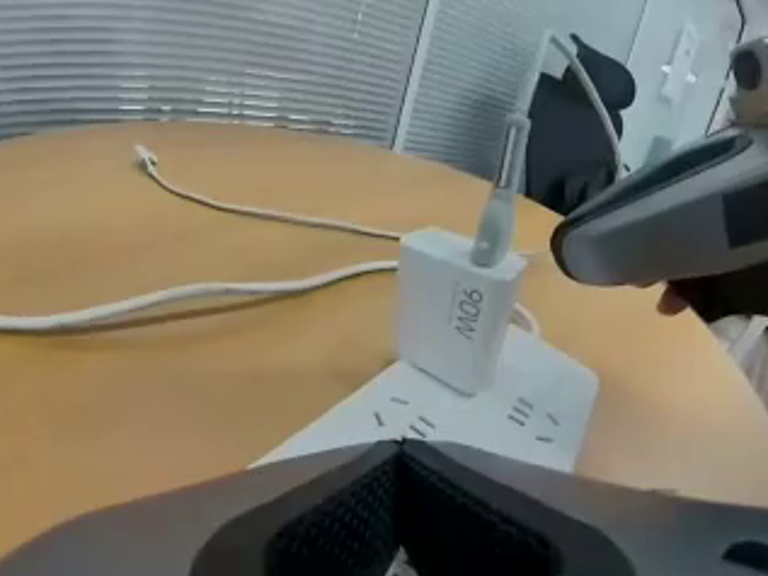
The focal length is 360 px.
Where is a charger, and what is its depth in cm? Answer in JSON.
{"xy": [463, 306], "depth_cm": 14.0}
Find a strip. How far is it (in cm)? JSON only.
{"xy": [526, 407], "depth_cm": 15.4}
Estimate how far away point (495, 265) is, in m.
0.134
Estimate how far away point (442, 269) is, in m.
0.142
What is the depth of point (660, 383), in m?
0.237
